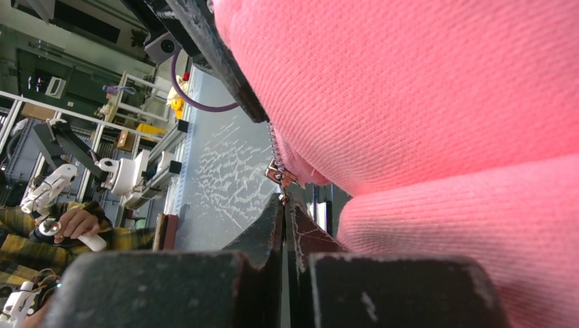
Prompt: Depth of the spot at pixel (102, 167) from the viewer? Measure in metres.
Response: 0.820

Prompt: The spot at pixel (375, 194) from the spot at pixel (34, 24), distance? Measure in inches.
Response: 223.4

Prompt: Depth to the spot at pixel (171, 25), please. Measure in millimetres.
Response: 121

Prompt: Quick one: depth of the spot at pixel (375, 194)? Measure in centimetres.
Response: 6.6

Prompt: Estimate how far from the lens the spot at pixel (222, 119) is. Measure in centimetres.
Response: 54.9

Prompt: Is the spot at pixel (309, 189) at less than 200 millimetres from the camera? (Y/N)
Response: N.

